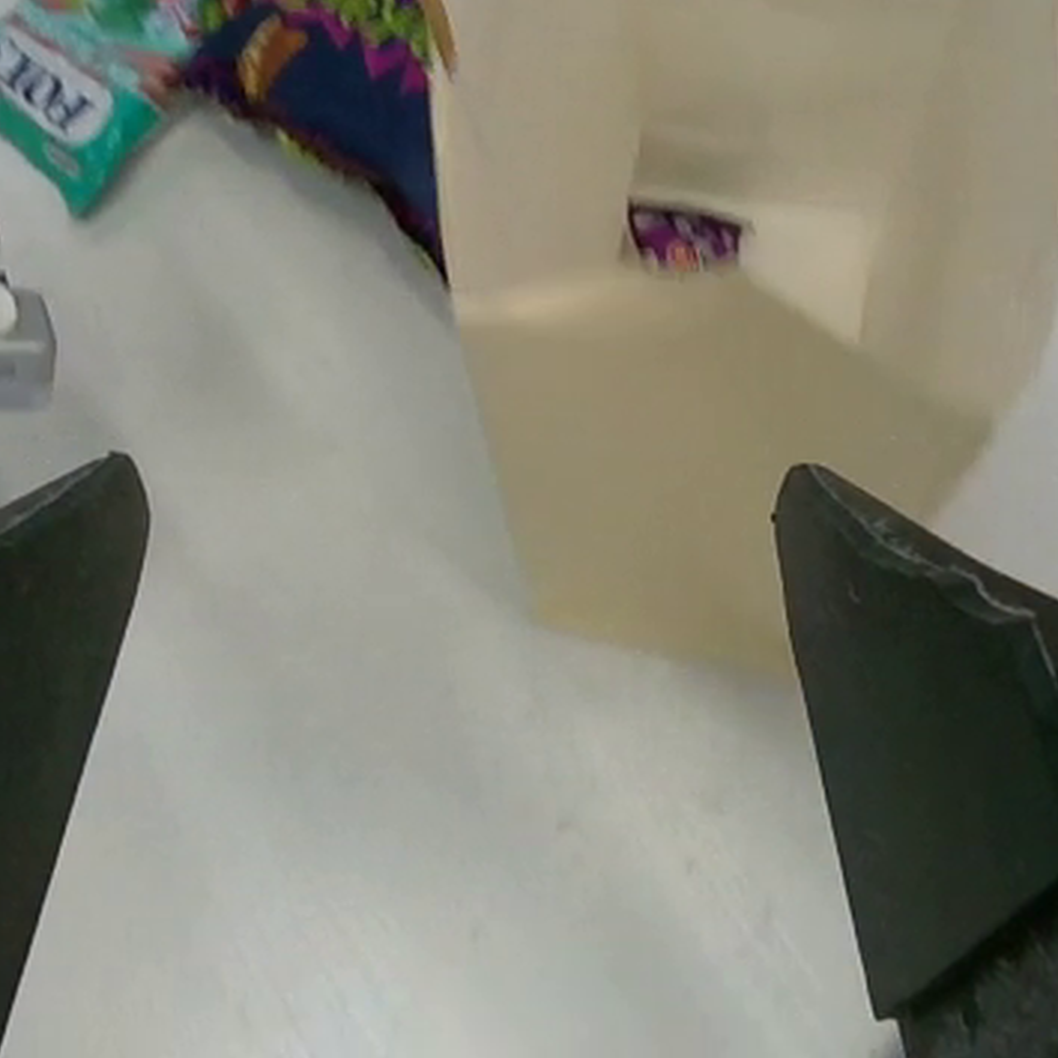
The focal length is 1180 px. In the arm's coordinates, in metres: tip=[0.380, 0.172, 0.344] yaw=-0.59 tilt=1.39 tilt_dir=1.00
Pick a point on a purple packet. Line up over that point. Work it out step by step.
Purple packet: pixel (676, 240)
Where the gripper would land: (544, 827)
Gap right in the picture ≈ 0.057 m
Gap up in the picture ≈ 0.227 m
Picture right, in the arm's axes = (cos(yaw), sin(yaw)) = (cos(-0.59), sin(-0.59)) = (0.831, -0.556)
Picture up, in the arm's axes = (-sin(yaw), cos(yaw)) = (0.556, 0.831)
Move = gap right × picture right + gap up × picture up = 0.057 × (0.831, -0.556) + 0.227 × (0.556, 0.831) = (0.174, 0.157) m
Target = tip + move = (0.380, 0.172) + (0.174, 0.157) = (0.554, 0.329) m
Length of the move = √(0.174² + 0.157²) = 0.234 m
Lined up before the move (within 0.02 m)? 0.234 ≥ 0.02, so no
